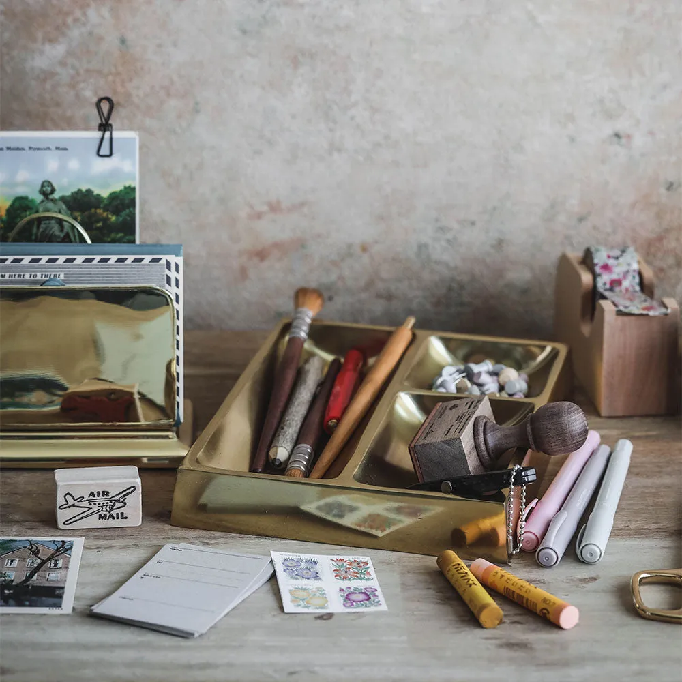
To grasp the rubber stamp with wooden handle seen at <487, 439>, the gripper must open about 4 centimeters.
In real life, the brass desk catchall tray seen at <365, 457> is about 25 centimeters long.
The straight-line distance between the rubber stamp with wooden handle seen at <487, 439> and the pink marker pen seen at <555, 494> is 6 centimeters.
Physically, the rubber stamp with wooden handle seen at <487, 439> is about 11 centimeters in length.
